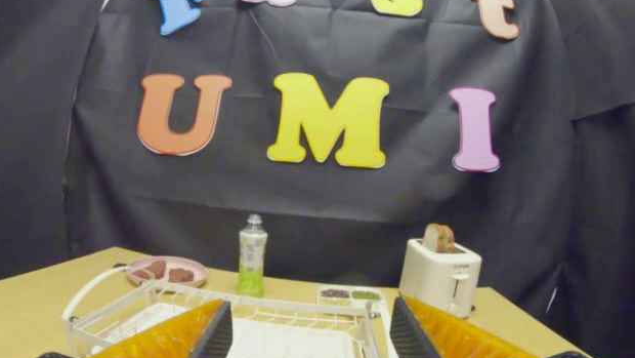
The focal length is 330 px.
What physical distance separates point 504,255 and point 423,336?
974 millimetres

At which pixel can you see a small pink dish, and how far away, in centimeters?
(173, 271), 76.8 centimeters

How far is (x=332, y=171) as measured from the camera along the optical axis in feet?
3.075

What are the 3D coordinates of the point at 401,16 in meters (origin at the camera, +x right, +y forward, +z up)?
(0.281, 0.943, 0.613)

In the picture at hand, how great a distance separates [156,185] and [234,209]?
0.913ft

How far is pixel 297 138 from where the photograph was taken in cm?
94.7

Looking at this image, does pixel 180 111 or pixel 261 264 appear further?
pixel 180 111

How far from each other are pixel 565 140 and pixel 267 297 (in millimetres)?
1049

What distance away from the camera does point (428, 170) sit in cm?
91.7

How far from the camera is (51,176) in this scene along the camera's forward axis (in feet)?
2.807

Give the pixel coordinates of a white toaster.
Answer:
[439,275]

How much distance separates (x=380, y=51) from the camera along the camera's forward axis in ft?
3.072

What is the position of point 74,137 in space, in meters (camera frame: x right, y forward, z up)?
(-0.875, 0.940, 0.163)

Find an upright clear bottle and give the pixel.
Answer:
(253,255)

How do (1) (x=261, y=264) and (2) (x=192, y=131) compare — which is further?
(2) (x=192, y=131)

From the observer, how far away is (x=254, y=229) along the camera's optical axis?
0.707m

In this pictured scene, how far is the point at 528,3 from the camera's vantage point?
897mm

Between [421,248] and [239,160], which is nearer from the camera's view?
[421,248]

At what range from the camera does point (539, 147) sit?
2.889 ft

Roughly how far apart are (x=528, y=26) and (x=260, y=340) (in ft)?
4.401
